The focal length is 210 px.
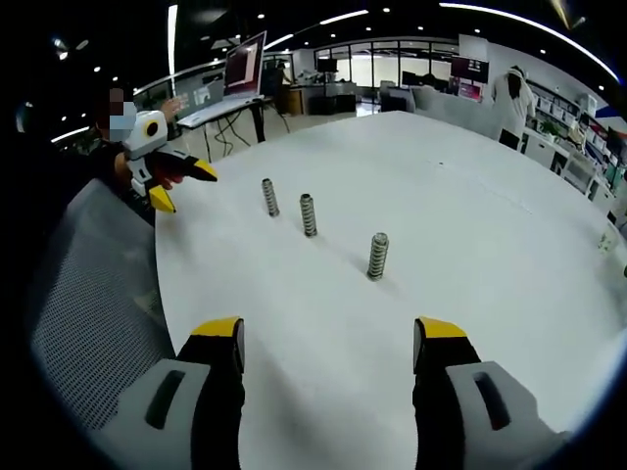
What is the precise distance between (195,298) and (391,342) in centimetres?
22.1

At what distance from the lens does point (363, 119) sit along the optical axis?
0.786m

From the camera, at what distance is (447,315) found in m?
0.167

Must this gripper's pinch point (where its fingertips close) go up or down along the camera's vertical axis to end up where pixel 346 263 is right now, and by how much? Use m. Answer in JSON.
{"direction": "up", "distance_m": 0.026}

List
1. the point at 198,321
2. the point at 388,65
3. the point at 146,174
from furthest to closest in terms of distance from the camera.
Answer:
the point at 388,65
the point at 146,174
the point at 198,321

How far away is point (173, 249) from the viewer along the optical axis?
0.279 metres

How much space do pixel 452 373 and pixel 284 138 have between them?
2.344 feet

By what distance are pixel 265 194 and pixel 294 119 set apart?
4.391 m

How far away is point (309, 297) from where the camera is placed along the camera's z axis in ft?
0.671

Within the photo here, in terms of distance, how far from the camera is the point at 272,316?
0.623 feet

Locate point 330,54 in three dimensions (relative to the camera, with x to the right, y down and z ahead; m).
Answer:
(0.224, -4.235, 3.585)

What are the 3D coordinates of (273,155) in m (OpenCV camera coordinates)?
(-0.128, -0.209, 0.524)

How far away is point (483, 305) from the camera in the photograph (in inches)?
6.44

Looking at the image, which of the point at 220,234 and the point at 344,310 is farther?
the point at 220,234

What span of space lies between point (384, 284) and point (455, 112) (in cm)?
111.4

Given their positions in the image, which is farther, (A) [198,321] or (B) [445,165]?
(B) [445,165]

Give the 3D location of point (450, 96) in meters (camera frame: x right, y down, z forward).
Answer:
(0.692, -0.731, 0.775)

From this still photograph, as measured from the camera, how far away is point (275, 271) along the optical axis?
23.3cm

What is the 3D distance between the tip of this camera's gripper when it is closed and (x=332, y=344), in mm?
54

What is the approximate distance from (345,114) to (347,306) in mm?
4918

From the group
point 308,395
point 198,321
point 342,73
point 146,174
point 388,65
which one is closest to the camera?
point 308,395

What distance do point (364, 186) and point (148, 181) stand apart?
350 millimetres

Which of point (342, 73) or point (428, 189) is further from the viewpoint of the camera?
point (342, 73)

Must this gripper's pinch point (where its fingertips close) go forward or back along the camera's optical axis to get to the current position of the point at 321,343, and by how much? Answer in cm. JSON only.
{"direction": "forward", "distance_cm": 4.1}

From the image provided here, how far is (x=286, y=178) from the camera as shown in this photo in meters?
0.405

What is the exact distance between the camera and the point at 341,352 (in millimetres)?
158

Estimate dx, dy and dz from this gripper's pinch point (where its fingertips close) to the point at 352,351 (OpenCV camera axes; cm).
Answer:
(2.3, 4.1, 3.3)
